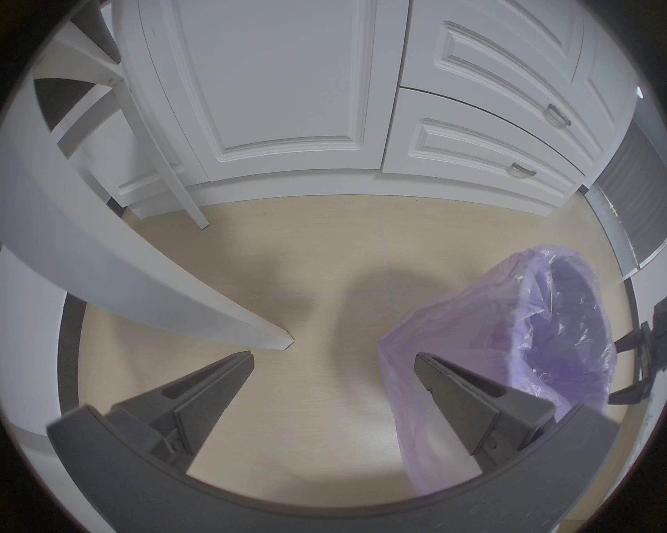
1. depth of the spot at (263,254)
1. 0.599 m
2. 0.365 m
2
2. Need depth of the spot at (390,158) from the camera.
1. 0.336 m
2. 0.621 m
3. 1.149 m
1
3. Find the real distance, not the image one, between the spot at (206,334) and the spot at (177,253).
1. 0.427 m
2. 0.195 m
1
